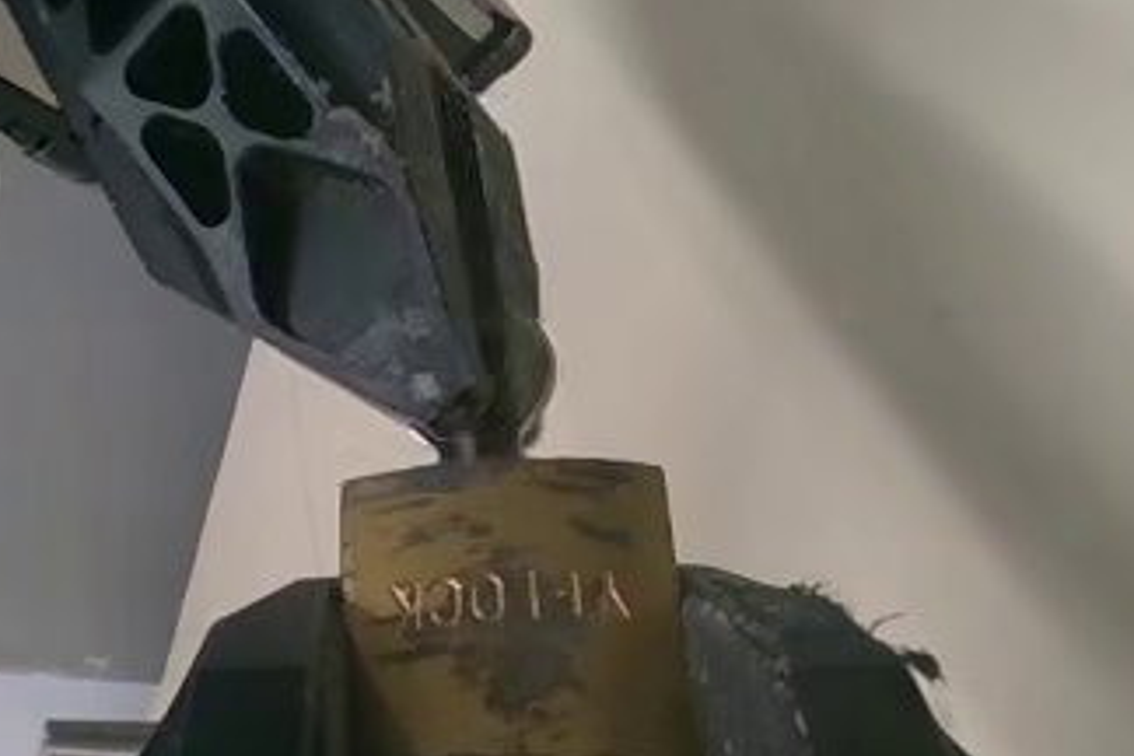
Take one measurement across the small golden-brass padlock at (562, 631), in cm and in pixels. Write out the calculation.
True size ~ 2.2 cm
Edges: (359, 649), (676, 621)
Apparent size = sqrt((676 - 359)**2 + (649 - 621)**2) = 318 px
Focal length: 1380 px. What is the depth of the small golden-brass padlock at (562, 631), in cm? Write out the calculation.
Distance = focal length * true size / apparent size = 1380 * 2.2 / 318 = 9.5 cm
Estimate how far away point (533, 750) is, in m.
0.090
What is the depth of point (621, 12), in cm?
28.7
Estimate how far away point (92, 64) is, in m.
0.117
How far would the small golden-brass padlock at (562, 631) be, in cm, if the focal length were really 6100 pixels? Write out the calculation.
Distance = focal length * true size / apparent size = 6100 * 2.2 / 318 = 42.2 cm
